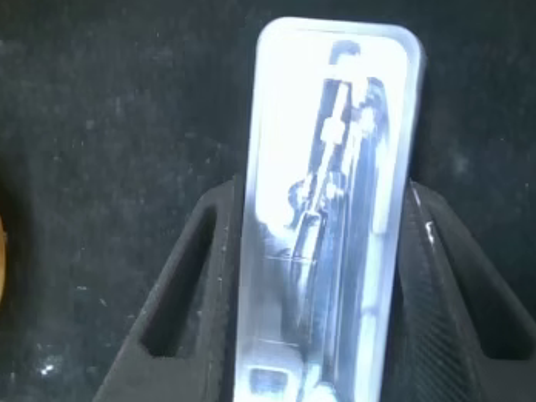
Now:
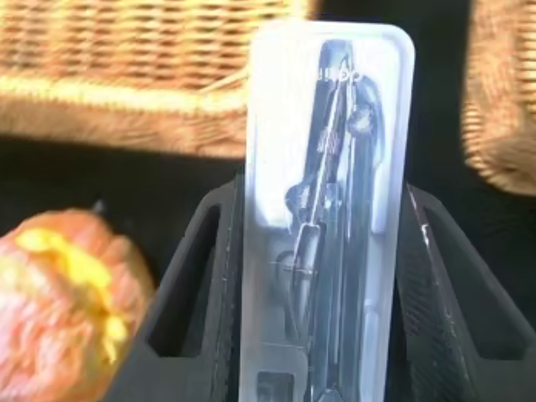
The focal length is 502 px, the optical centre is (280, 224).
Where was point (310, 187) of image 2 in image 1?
moved
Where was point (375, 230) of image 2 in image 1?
moved
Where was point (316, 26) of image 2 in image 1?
moved
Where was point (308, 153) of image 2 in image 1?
moved
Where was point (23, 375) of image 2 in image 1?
out of view
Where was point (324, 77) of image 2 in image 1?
moved
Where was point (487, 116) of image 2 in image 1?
out of view
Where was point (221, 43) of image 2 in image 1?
out of view
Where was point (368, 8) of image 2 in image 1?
out of view
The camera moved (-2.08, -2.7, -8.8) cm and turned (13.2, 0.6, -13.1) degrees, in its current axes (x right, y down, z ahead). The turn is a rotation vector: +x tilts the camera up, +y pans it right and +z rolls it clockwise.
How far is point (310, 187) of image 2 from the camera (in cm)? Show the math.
In image 1: it moved, so can't triangulate
Depth ≈ 10.8 cm
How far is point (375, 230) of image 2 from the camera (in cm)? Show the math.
In image 1: it moved, so can't triangulate
Depth ≈ 11.0 cm
